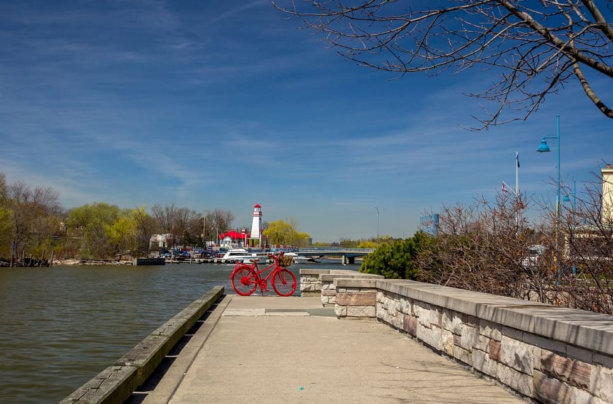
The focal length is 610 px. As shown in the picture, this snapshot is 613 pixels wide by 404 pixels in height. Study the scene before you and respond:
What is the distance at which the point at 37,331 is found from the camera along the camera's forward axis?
1844 centimetres

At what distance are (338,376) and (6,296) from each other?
3407 centimetres

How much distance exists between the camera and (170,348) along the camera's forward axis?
28.5ft

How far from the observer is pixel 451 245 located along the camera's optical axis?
1271 centimetres

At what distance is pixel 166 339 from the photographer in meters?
8.44

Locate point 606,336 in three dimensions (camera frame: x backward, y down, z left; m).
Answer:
(-4.23, 0.94, -2.10)

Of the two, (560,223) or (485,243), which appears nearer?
(560,223)

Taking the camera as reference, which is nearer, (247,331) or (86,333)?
(247,331)

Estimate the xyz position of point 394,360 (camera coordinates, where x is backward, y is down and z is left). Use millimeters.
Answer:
(-7940, 2069, -1155)

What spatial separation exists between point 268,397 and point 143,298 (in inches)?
1148

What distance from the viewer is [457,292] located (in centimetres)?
852

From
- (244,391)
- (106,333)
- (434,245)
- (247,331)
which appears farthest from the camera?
(106,333)

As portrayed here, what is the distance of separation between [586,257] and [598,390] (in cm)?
378

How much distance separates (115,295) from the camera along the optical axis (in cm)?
3669

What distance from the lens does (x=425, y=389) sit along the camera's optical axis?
6381mm

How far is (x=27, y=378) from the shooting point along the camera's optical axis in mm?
11031

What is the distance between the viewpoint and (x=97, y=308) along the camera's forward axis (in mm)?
27166

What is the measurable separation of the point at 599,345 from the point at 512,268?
5851 mm

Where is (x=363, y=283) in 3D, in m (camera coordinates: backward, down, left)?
(-12.21, 1.64, -1.14)

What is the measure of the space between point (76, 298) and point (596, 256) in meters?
32.0

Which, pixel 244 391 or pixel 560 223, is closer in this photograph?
pixel 244 391

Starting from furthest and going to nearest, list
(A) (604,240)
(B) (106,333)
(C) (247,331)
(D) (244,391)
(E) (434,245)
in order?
(B) (106,333), (E) (434,245), (C) (247,331), (A) (604,240), (D) (244,391)

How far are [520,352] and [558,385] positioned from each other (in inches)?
28.8
